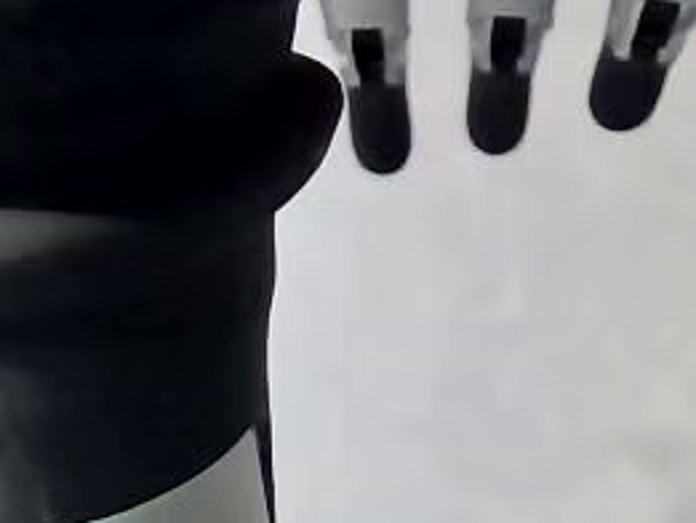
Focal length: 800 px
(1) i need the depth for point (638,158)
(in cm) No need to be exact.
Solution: 52 cm
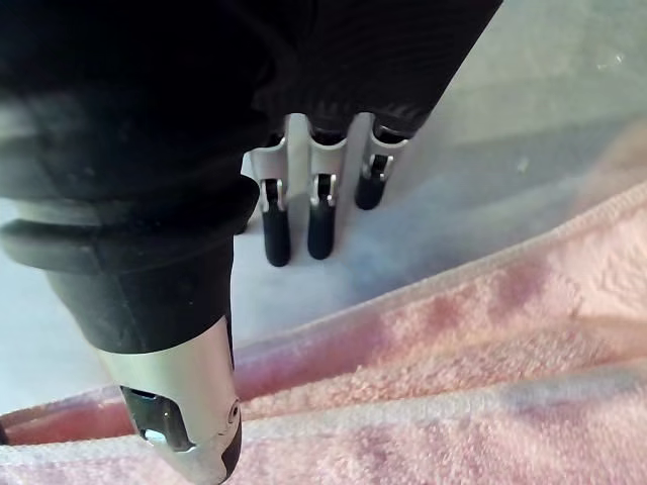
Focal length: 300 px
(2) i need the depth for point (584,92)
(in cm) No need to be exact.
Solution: 14 cm
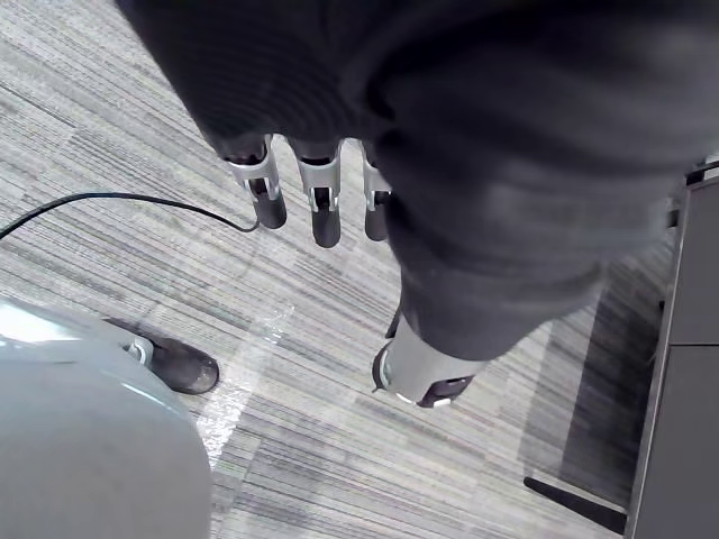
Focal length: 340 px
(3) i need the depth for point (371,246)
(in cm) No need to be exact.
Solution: 70 cm
